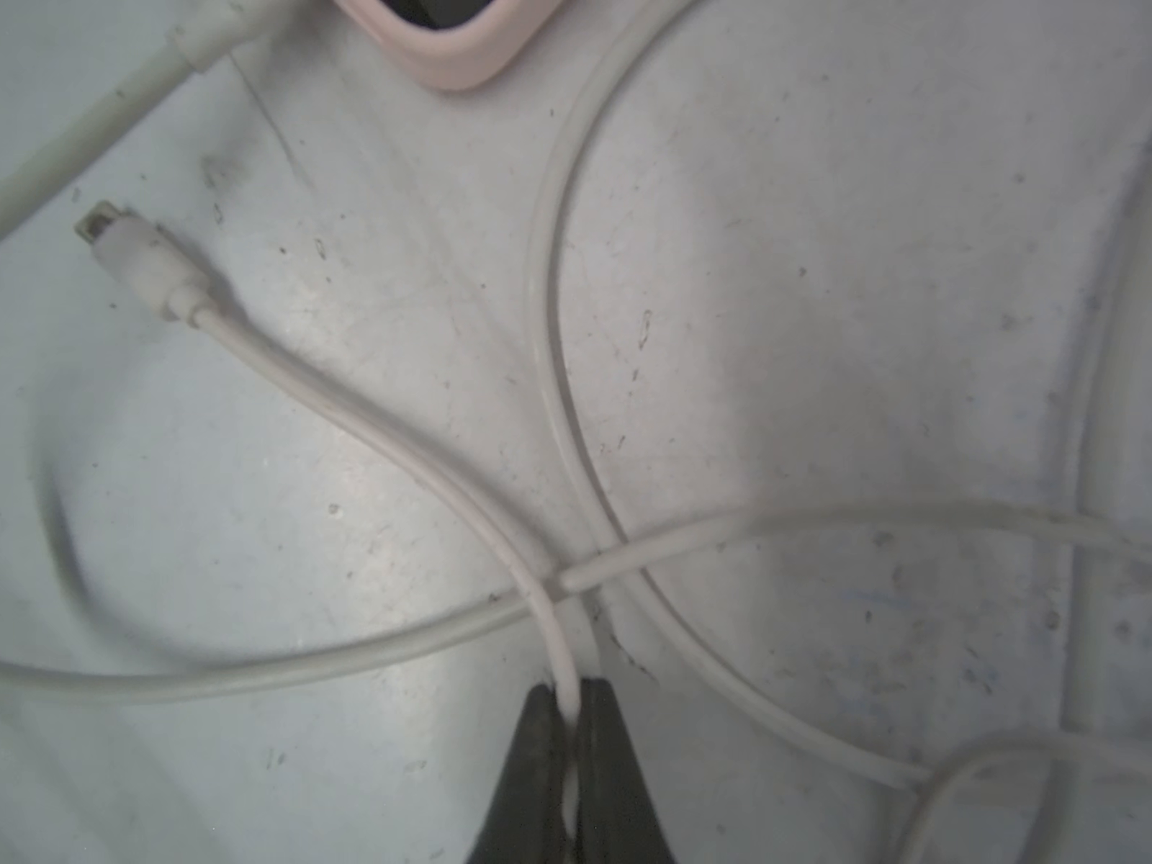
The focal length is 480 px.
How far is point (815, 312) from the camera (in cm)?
9.8
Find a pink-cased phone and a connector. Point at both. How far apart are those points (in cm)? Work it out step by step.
Pink-cased phone: at (452, 58), depth ≈ 8.7 cm
Connector: at (140, 256), depth ≈ 9.4 cm
Difference across the image ≈ 7.0 cm
Depth difference = 9.4 - 8.7 = 0.7 cm
Total distance = √(difference across the image² + depth difference²) = √(7.0² + 0.7²) = 7.0 cm
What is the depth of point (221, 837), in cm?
10.2
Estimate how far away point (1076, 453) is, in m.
0.099
